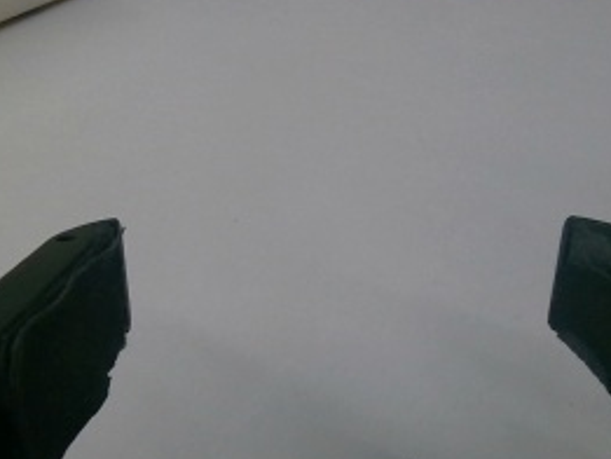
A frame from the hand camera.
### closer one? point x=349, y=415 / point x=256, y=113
point x=349, y=415

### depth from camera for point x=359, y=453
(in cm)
roughly 12.9cm

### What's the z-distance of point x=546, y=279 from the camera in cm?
roughly 16.7cm

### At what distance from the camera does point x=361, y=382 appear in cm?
roughly 14.3cm

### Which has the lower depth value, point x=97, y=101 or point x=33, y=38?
point x=97, y=101

